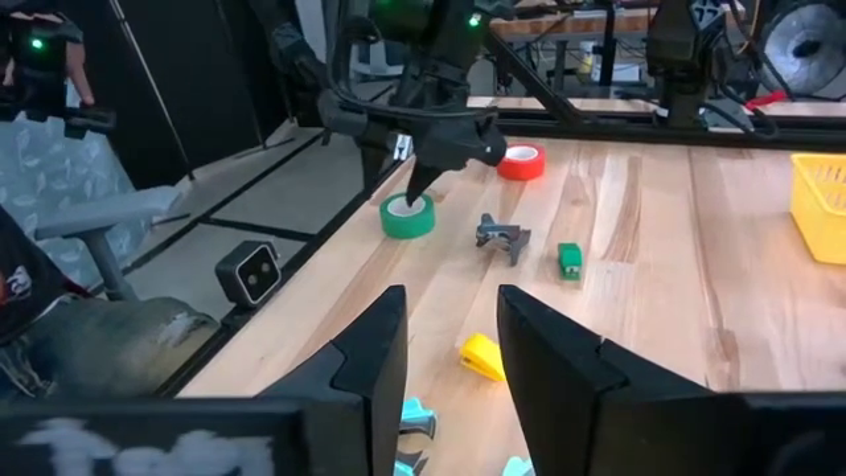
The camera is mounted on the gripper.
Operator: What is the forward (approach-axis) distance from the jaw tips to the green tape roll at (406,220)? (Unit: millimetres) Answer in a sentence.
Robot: The axial distance from the jaws to the green tape roll at (406,220) is 343 millimetres.
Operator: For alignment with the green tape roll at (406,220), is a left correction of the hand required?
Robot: Yep.
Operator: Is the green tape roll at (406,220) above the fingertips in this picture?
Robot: Yep.
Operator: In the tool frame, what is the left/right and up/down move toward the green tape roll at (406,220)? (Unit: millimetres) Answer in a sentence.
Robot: It's 26 millimetres left and 91 millimetres down in the gripper's frame.
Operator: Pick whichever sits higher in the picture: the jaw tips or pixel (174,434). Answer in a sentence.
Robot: In the picture, the jaw tips appear higher than pixel (174,434).
